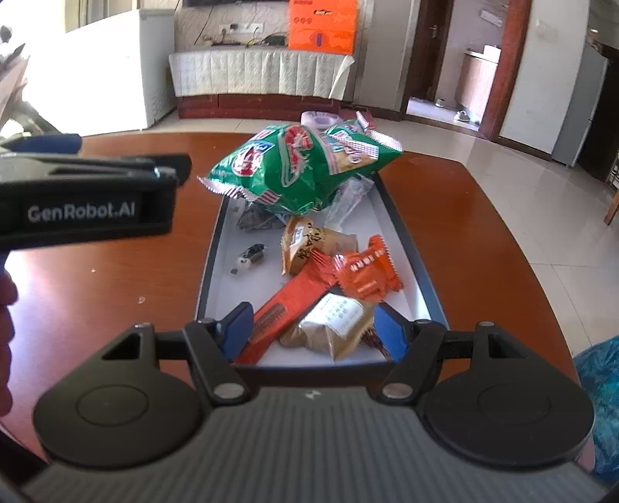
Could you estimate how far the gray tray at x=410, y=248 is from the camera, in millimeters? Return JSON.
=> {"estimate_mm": 261}
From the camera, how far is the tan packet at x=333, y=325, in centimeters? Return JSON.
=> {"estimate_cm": 20.0}
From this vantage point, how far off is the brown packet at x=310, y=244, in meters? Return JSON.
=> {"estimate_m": 0.255}
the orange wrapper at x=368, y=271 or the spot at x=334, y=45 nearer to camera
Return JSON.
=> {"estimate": "orange wrapper at x=368, y=271"}
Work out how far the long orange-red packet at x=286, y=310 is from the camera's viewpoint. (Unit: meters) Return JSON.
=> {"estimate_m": 0.221}
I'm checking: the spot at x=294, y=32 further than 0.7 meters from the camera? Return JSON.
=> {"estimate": true}
